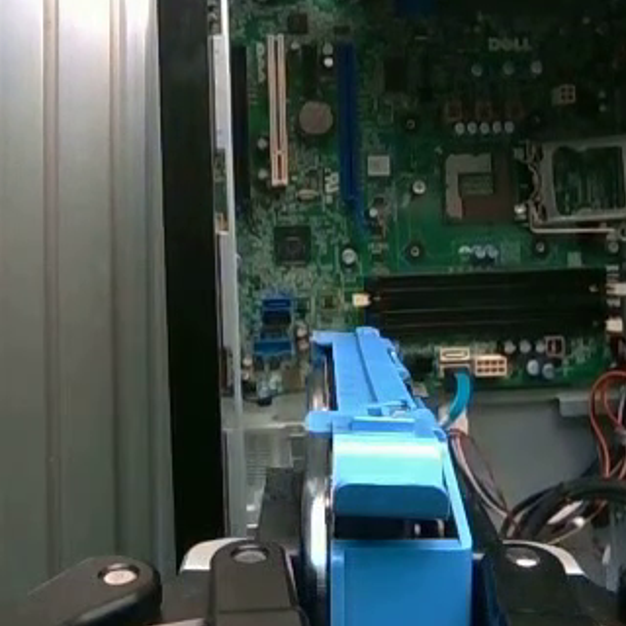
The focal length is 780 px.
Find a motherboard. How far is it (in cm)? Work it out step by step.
Location: (441, 186)
Opposite edges: (432, 13), (448, 369)
Apparent span = sqrt((448 - 432)^2 + (369 - 13)^2) = 356 px
Actual span: about 20.7 cm
Distance = focal length * actual span / apparent span = 780 * 20.7 / 356 = 45.4 cm
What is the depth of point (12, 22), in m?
0.460
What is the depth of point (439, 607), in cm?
11.0
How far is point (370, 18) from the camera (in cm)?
45.3
